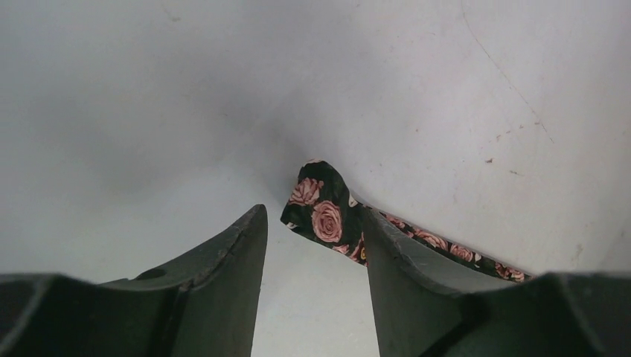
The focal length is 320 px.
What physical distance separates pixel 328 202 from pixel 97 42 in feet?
0.444

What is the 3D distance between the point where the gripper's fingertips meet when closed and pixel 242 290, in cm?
5.2

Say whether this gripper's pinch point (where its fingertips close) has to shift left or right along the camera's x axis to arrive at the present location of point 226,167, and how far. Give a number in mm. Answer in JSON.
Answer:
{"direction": "left", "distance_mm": 48}

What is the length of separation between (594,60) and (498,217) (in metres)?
0.175

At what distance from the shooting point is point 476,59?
23.5cm

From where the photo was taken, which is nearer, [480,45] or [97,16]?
[97,16]

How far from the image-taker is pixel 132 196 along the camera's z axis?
160 millimetres

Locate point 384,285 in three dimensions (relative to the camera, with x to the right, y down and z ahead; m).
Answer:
(0.022, 0.035, 0.105)

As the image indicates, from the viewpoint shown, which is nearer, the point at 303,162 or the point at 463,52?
the point at 303,162

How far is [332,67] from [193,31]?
7.9cm

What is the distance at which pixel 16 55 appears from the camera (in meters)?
0.138

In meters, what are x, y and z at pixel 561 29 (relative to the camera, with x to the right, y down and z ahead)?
(0.205, -0.126, 0.266)

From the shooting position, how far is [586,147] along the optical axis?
0.293m

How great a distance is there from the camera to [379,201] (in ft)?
0.703

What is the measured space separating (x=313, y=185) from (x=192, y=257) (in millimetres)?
89

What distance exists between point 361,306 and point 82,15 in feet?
0.733

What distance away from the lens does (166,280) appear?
0.069m

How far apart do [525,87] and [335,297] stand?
0.223 metres

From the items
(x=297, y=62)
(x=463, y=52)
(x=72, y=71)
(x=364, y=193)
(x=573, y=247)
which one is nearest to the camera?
(x=72, y=71)

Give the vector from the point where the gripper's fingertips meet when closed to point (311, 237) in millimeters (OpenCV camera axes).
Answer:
(-1, 14, 23)

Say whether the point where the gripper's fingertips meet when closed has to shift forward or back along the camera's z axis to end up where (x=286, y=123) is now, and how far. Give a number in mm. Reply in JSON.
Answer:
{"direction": "forward", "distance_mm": 36}

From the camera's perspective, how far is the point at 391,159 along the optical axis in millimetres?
215

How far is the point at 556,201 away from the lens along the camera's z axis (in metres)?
0.283

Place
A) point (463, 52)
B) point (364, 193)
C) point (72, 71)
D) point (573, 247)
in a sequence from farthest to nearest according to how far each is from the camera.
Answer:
point (573, 247), point (463, 52), point (364, 193), point (72, 71)

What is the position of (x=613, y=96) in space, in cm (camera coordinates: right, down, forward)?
(28.1, -7.9, 30.1)

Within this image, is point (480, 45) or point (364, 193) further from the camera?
point (480, 45)

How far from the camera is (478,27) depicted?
233mm
